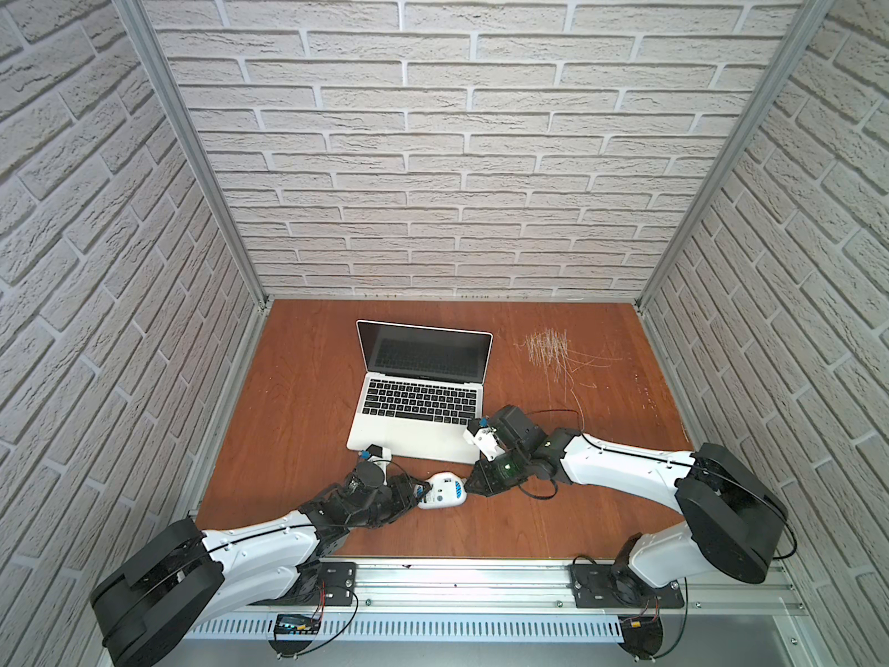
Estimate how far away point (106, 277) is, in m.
0.67
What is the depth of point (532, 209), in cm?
103.9
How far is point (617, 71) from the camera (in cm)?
79.5
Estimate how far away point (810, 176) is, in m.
0.72
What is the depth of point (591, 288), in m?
1.24
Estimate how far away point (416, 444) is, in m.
0.94
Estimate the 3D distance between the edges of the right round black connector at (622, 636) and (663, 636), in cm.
7.4
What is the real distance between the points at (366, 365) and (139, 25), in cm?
78.4
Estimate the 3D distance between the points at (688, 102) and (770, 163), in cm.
20.3
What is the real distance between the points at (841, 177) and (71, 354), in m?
1.25
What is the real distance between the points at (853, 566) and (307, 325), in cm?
123.4
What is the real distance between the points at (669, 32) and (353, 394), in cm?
99.4
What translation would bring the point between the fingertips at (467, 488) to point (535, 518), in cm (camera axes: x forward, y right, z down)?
0.2, 14.1, 6.3
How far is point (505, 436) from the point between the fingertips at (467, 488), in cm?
19.5
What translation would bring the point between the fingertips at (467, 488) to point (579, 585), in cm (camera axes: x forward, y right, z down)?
-8.2, 20.2, 14.9
